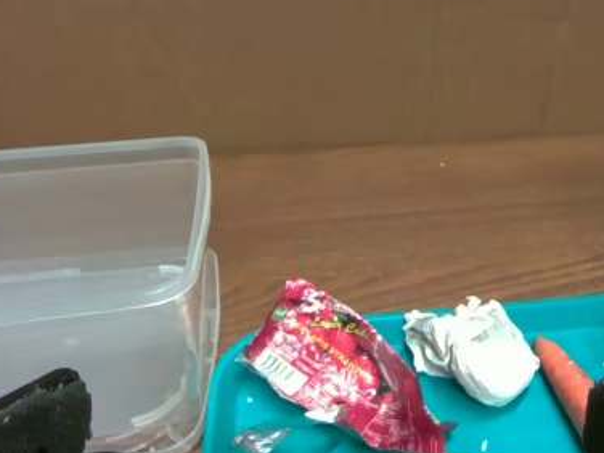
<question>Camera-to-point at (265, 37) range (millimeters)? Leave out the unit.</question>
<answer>562</answer>
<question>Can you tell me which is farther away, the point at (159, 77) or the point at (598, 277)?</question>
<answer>point at (159, 77)</answer>
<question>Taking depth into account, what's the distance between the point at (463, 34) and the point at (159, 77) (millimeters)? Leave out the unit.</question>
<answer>341</answer>
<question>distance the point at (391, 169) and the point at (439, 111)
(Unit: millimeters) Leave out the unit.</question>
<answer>108</answer>
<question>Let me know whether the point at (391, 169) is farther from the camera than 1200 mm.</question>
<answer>no</answer>
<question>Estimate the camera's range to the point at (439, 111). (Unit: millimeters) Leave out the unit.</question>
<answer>612</answer>
